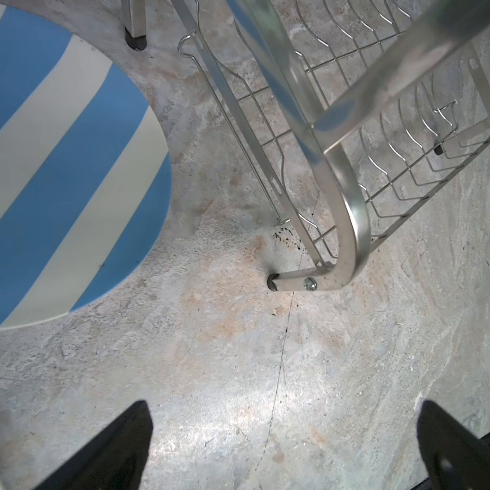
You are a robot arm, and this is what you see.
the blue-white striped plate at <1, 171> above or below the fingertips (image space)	above
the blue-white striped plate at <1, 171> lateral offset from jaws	left by 18.7 cm
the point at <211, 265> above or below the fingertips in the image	above
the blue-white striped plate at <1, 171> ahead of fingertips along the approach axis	13.1 cm
